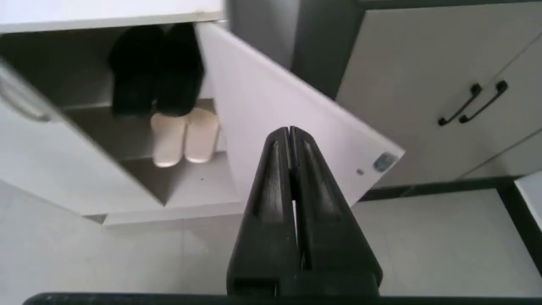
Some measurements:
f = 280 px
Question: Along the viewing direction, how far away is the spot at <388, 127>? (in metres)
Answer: Somewhere near 0.585 metres.

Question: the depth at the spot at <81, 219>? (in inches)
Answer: About 44.5 inches.

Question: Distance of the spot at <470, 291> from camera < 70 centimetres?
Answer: Nope

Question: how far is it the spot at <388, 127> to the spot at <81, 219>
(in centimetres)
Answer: 121.0 centimetres or so.

